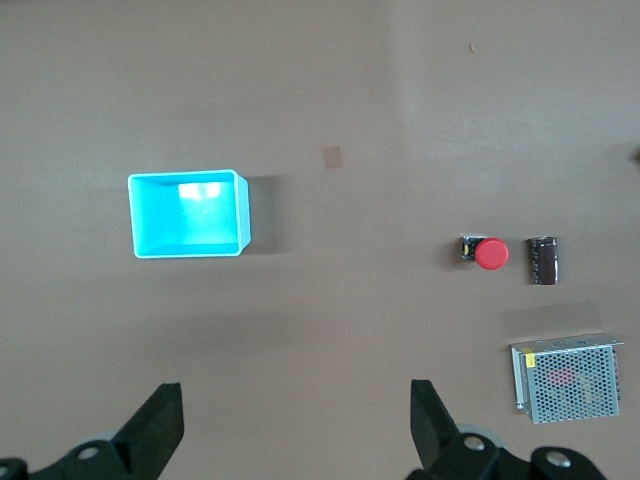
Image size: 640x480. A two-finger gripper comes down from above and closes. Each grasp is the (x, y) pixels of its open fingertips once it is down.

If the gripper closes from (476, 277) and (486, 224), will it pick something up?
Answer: Yes

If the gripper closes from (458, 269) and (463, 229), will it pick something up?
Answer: No

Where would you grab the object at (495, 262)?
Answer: [[474, 272], [493, 229]]

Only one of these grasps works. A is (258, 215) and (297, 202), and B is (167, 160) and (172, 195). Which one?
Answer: B

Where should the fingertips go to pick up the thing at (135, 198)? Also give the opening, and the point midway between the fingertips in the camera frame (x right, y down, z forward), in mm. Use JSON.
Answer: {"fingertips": [[196, 241], [198, 261]], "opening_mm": 27, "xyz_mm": [-171, 10, 528]}

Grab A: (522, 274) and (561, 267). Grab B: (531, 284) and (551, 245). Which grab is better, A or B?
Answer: A

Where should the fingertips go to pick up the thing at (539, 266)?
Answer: [[524, 261], [558, 258]]

